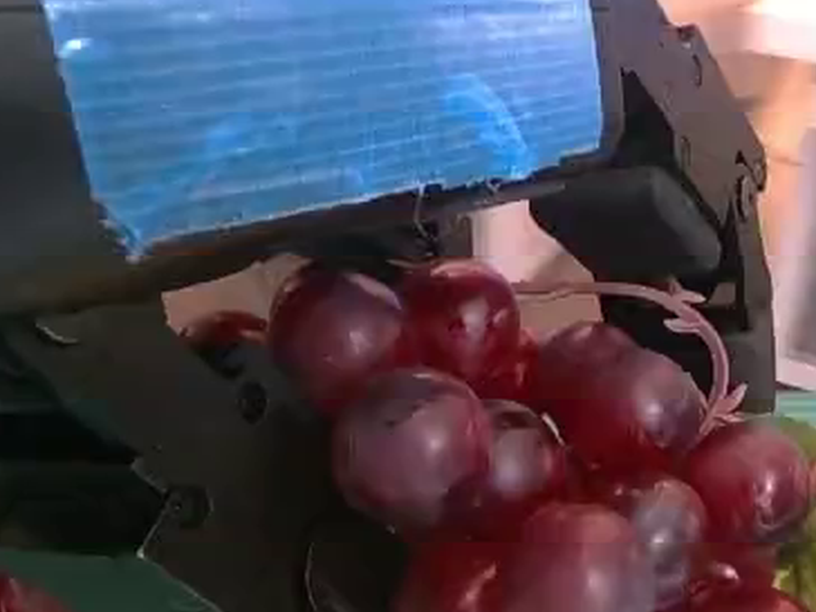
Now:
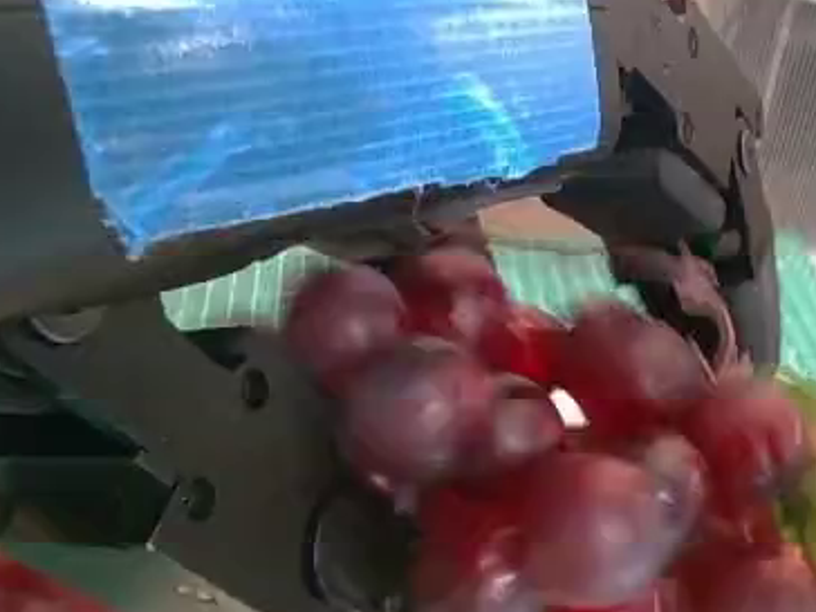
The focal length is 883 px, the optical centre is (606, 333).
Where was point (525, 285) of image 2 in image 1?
hidden
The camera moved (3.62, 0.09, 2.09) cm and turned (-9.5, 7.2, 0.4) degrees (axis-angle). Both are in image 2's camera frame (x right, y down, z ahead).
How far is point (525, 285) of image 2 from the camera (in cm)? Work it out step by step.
In image 1: hidden, so can't triangulate
Depth: about 45.0 cm
